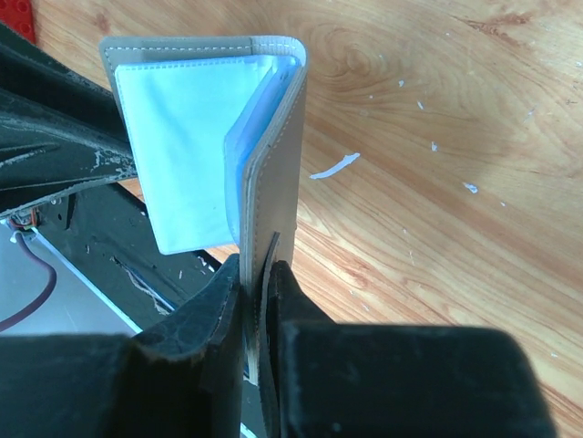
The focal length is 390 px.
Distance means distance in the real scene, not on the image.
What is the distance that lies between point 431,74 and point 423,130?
0.026 meters

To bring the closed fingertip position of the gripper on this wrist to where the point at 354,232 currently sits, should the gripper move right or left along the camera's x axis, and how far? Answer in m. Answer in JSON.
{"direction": "right", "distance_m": 0.049}

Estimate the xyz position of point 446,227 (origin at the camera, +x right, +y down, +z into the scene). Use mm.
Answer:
(79, 4, 202)

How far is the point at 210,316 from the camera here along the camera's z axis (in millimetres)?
87

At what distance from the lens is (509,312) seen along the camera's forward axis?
0.654 feet

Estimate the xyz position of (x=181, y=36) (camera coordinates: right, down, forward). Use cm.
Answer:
(-7.1, -11.8, 24.9)

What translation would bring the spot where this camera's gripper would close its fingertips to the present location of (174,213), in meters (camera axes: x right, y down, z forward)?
(-0.034, -0.019, 0.004)

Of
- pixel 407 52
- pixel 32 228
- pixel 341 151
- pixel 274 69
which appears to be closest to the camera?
pixel 274 69

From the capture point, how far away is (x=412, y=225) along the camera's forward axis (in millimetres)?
211

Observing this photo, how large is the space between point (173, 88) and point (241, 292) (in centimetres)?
7.4

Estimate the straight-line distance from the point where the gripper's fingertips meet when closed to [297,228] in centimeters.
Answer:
10.0

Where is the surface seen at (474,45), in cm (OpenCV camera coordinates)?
(8.0, -7.6, 17.3)

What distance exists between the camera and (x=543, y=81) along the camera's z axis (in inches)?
6.50

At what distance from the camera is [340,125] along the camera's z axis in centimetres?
21.4

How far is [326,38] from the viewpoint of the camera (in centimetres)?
20.4

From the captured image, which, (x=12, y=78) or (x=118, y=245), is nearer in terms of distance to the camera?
(x=12, y=78)

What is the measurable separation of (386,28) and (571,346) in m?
0.175

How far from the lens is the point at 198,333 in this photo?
76 millimetres

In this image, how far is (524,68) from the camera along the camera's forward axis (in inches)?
6.57

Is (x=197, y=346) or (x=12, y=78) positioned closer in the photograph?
(x=197, y=346)

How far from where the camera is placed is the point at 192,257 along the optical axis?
1.008 feet

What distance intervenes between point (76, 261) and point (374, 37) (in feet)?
1.166

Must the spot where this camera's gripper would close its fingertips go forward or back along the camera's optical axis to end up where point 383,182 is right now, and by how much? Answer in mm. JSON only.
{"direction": "forward", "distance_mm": 63}

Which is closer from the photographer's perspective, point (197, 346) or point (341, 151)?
point (197, 346)

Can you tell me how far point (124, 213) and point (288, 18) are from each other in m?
0.215

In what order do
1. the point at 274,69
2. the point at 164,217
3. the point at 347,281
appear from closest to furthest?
the point at 274,69
the point at 164,217
the point at 347,281
